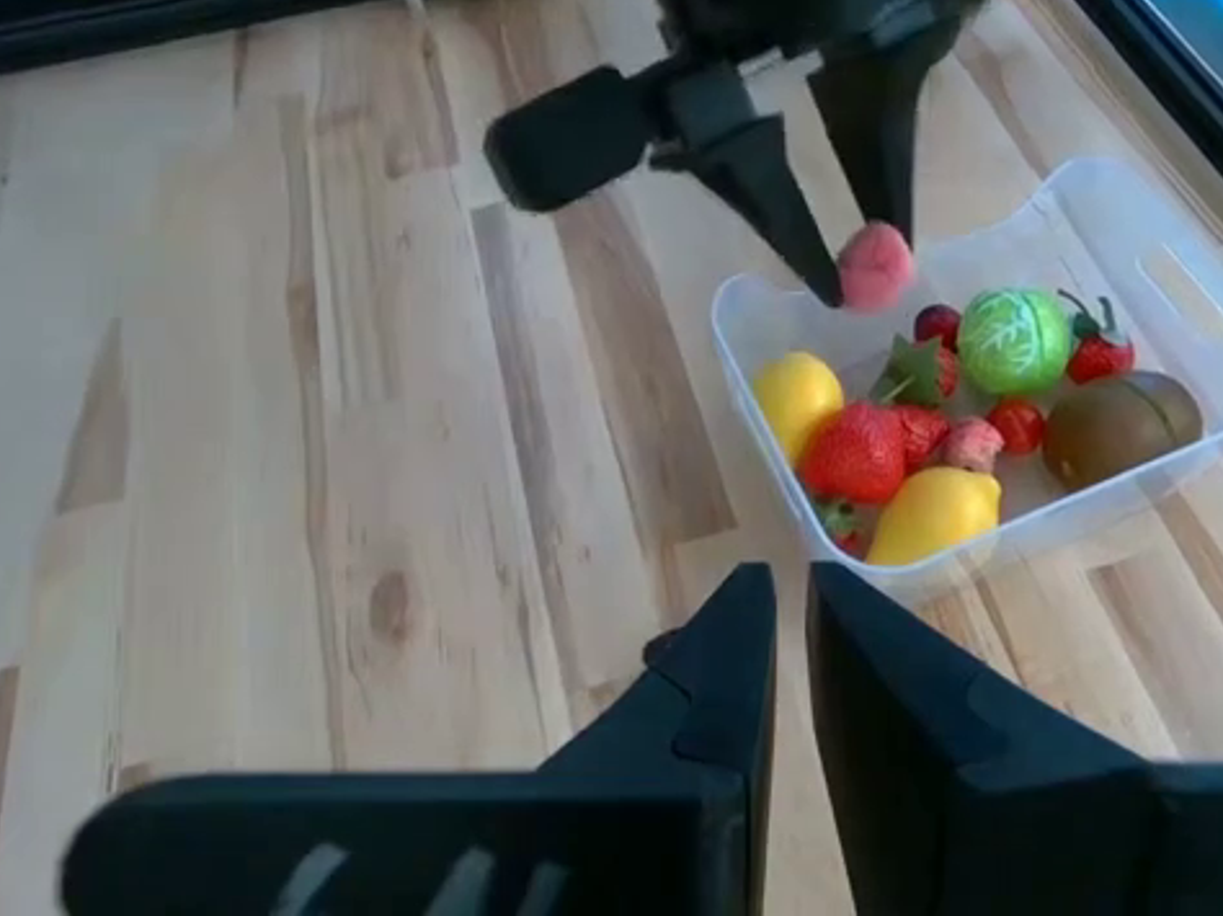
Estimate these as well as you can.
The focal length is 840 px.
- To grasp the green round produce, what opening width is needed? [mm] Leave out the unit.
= 49
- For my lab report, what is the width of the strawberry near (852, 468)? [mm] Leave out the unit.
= 40
